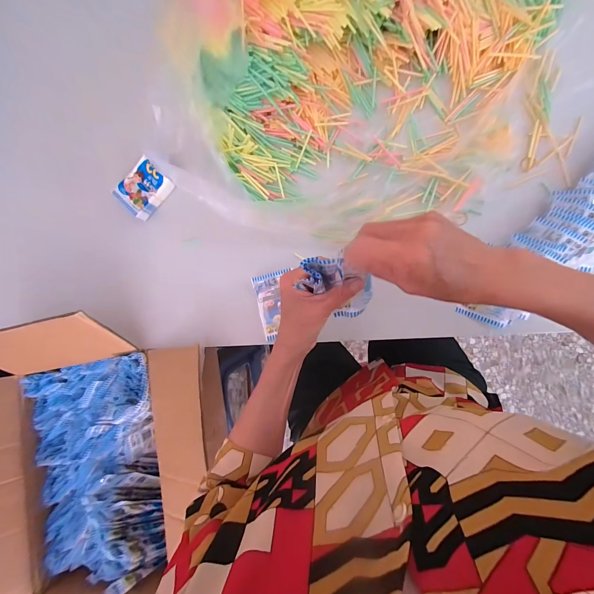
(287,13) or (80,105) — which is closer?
(287,13)

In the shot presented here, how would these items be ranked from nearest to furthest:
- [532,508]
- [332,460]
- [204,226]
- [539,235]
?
[532,508] < [332,460] < [539,235] < [204,226]

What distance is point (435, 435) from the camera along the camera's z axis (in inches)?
10.02

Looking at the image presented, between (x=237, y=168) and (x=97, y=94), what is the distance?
1052 millimetres

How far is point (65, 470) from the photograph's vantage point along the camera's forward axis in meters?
0.53

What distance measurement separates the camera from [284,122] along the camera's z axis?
1.441ft

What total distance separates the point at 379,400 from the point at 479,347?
92.9 cm

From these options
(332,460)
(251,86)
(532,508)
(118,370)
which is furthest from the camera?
(118,370)

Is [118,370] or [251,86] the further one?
[118,370]

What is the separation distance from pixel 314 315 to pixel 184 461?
389mm

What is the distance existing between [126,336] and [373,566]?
1.502 ft

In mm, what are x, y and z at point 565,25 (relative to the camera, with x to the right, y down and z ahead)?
(380, -385, 398)

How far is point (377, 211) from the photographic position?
0.43 m

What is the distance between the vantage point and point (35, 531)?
0.51m

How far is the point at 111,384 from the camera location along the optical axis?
490 mm

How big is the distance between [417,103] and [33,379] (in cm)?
80.7

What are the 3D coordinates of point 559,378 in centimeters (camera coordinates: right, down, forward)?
(95.9, 29.8, 102.9)

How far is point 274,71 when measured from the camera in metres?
0.41

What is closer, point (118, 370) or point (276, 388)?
point (276, 388)

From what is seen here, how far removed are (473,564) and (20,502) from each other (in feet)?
2.35

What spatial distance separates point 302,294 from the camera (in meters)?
0.31

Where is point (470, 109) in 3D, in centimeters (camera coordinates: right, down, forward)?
(26.2, -28.4, 42.5)

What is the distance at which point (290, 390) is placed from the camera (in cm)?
34.6
